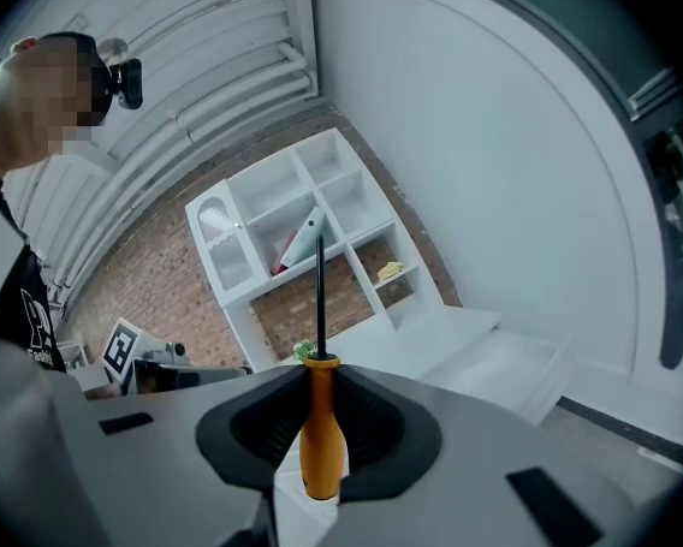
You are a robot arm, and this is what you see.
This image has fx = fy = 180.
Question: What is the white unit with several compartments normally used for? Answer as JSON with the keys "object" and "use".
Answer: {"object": "white shelving unit", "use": "storing and displaying items"}

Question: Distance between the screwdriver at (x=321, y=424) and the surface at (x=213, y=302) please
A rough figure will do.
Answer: 1343 mm

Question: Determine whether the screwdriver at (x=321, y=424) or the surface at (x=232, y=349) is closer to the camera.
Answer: The screwdriver at (x=321, y=424)

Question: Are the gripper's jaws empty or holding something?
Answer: The gripper's jaws are holding something.

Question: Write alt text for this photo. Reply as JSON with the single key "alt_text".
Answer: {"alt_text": "Fisheye view from a gripper holding an orange-handled tool in front of a white shelving unit, with a person at the left edge."}

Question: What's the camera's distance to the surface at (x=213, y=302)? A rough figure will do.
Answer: 1094 mm

